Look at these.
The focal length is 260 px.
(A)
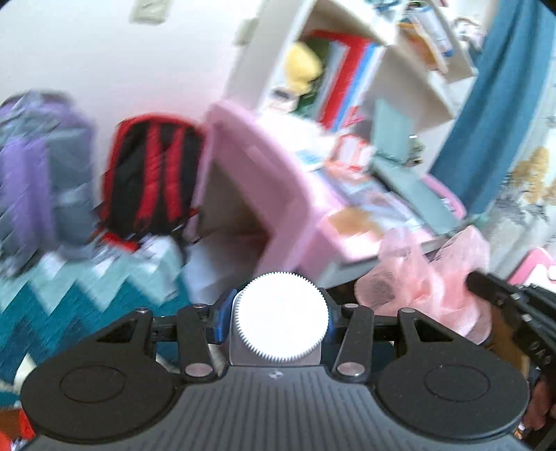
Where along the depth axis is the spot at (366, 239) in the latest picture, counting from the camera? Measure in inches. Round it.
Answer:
17 in
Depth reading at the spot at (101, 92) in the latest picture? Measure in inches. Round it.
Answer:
18 in
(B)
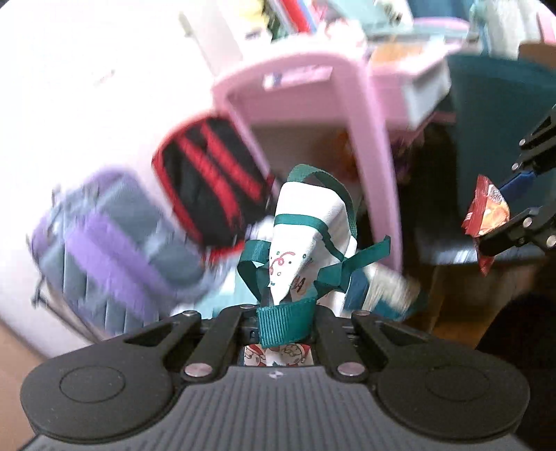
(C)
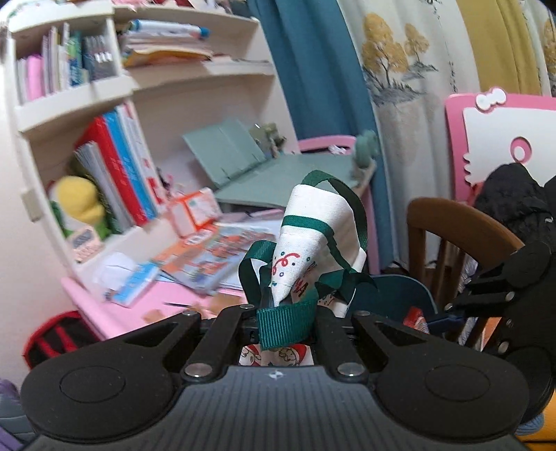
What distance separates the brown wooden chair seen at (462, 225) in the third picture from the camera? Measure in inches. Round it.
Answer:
14 in
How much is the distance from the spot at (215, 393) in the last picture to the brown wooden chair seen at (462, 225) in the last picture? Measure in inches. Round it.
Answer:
18 in
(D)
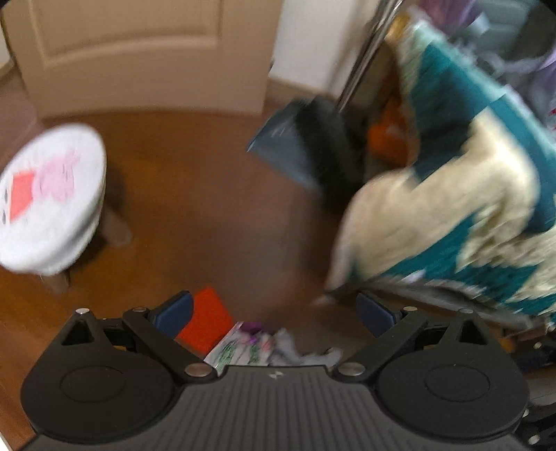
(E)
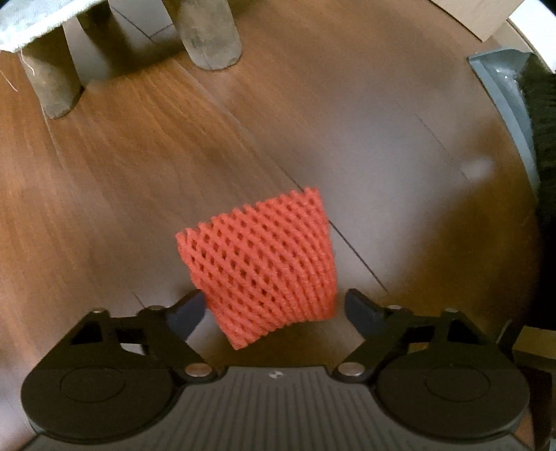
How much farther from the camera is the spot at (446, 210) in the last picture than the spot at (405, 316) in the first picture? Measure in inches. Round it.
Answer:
4 in
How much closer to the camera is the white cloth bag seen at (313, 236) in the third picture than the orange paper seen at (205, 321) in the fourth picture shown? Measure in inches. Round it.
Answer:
11 in
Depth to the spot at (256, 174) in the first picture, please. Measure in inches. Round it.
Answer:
21 in
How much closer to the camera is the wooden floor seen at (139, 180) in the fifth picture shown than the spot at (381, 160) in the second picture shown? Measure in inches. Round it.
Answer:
9 in
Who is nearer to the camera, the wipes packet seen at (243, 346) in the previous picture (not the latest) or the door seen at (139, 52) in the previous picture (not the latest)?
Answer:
the wipes packet
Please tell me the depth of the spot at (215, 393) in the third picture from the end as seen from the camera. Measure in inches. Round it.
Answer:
2 in
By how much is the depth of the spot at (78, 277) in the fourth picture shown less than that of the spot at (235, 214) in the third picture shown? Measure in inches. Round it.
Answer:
13 in
